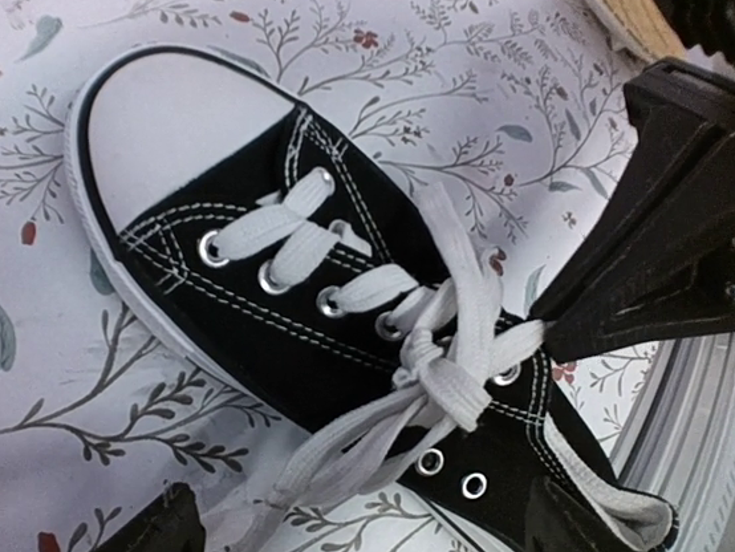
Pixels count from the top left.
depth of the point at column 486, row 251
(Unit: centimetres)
Roughly 19.5 centimetres.

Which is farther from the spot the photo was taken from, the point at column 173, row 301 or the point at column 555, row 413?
The point at column 555, row 413.

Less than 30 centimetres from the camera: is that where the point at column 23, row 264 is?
Yes.

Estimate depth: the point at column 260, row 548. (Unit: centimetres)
Roughly 12.4 centimetres.

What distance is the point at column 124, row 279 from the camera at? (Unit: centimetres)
Roughly 10.8 centimetres.

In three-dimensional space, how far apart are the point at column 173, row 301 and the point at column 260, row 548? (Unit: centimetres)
Roughly 8.4 centimetres.

